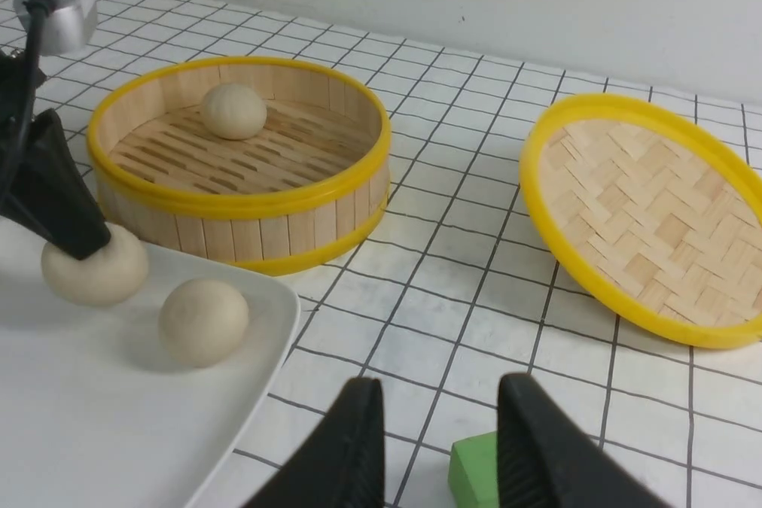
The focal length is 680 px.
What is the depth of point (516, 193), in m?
0.574
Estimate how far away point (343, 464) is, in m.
0.086
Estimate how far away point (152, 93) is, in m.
0.552
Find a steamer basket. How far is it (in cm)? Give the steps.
Location: (239, 205)
Edges: (92, 161), (388, 169)
Size in pixels = √((388 - 92)² + (169 - 161)²) = 296 px
Physical size ≈ 20.3 cm
Depth = focal length · physical size / size in pixels = 680 · 20.3 / 296 = 46.6 cm
